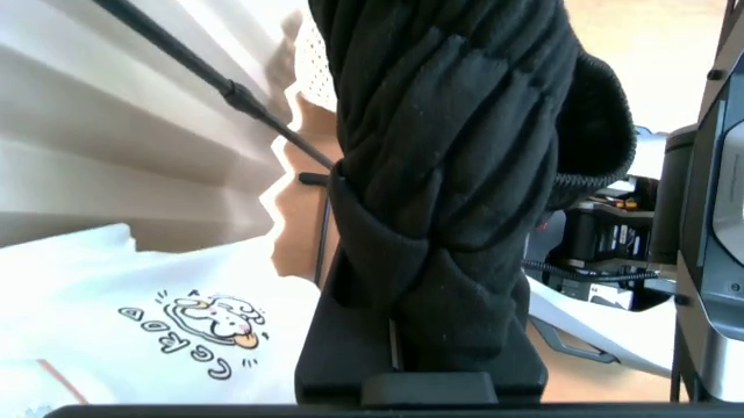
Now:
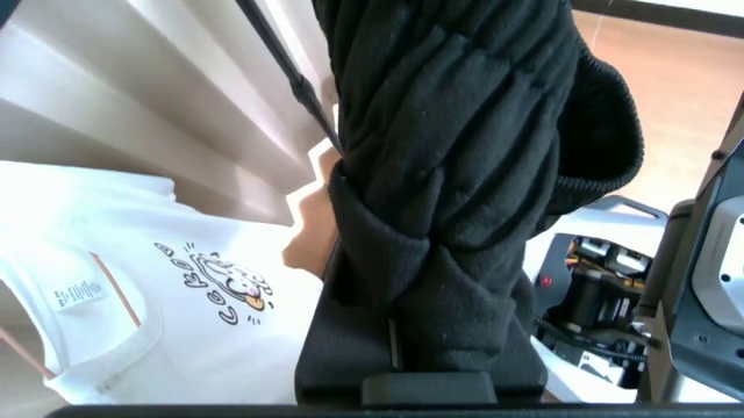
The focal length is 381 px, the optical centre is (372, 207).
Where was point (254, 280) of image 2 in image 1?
[241, 312]
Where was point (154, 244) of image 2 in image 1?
[118, 311]
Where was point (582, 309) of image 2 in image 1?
[582, 243]
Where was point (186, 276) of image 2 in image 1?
[163, 340]
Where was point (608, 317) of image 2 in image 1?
[608, 246]
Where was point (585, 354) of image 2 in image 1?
[592, 287]
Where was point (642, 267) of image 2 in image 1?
[631, 187]
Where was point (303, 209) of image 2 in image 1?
[280, 206]
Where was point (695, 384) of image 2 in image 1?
[741, 344]
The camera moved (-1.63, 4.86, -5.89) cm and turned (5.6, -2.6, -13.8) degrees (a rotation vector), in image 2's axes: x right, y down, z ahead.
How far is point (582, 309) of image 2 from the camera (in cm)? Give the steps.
Same point in image 1: (582, 243)
Lens distortion: small
Without the rotation = (582, 243) rotated by (-5.6, 2.6, 13.8) degrees = (590, 336)
Parallax in y = 336 − 309 = 27 px
Pixels from centre = 336 − 207 = 129 px
Depth = (focal length × move down − pixels from centre × move ahead) ÷ parallax = (381 × 4.86 − 129 × (-5.89)) ÷ 27 = (1851.66 − (-759.81)) ÷ 27 = 2611.47 ÷ 27 = 96.7 cm
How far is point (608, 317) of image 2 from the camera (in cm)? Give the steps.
Same point in image 1: (608, 246)
Lens distortion: small
Without the rotation = (608, 246) rotated by (-5.6, 2.6, 13.8) degrees = (616, 346)
Parallax in y = 346 − 317 = 29 px
Pixels from centre = 346 − 207 = 139 px
Depth = (focal length × move down − pixels from centre × move ahead) ÷ parallax = (381 × 4.86 − 139 × (-5.89)) ÷ 29 = (1851.66 − (-818.71)) ÷ 29 = 2670.37 ÷ 29 = 92.1 cm
